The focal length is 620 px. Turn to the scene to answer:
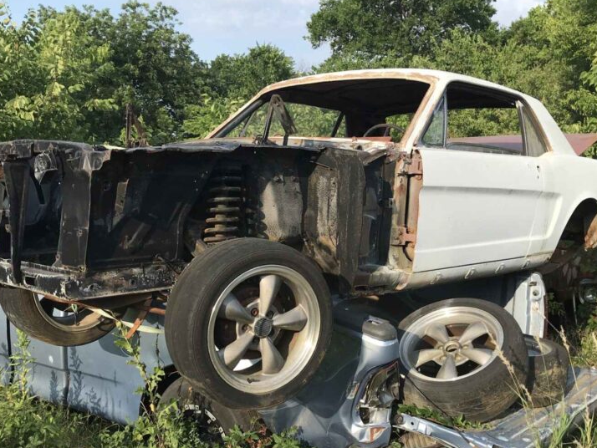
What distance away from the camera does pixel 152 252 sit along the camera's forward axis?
2.96m

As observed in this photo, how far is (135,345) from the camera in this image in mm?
3311

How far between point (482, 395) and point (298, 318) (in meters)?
1.21

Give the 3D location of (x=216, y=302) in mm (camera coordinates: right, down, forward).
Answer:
(-343, 334, 2605)

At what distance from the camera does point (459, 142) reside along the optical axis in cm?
438

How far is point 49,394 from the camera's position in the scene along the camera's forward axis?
13.0ft

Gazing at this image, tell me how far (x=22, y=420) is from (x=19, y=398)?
0.44 metres

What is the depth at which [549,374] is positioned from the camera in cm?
364

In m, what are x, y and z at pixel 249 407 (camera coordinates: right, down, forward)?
(-0.22, 0.81, 2.70)

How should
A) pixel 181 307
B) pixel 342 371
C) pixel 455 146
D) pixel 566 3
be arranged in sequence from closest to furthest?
pixel 181 307 < pixel 342 371 < pixel 455 146 < pixel 566 3

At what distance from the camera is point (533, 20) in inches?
950

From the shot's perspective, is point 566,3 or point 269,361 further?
point 566,3

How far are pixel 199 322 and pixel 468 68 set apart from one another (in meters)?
18.8

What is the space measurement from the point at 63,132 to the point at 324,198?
163 inches

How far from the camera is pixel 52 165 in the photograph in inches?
106

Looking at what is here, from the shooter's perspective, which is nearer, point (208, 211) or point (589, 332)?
point (208, 211)

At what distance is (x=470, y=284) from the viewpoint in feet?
15.8

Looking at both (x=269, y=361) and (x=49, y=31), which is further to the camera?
(x=49, y=31)

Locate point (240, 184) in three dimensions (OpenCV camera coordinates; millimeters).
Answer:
(-303, -204, 3262)

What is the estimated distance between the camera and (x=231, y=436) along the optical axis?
3032 millimetres

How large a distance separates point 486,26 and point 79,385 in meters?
36.7

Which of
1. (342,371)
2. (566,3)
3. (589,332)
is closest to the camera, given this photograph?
(342,371)

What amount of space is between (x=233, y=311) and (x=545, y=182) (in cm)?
281
